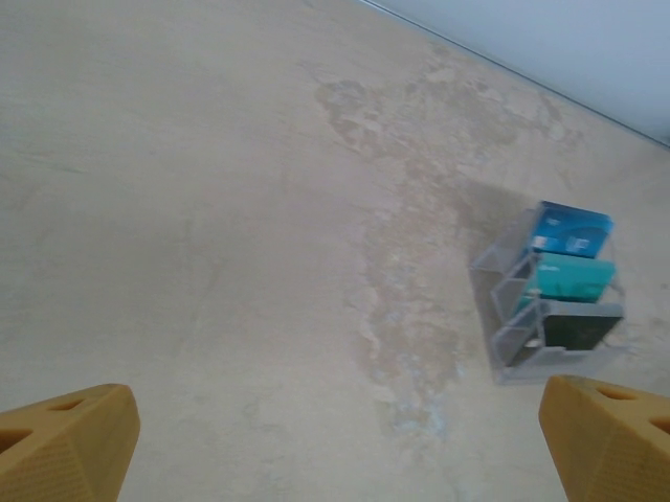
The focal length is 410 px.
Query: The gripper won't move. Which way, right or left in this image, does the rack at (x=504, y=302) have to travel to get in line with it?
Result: left
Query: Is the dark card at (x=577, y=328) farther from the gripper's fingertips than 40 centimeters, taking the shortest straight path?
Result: Nope.
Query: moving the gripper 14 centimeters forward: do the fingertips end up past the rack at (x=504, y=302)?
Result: Nope.
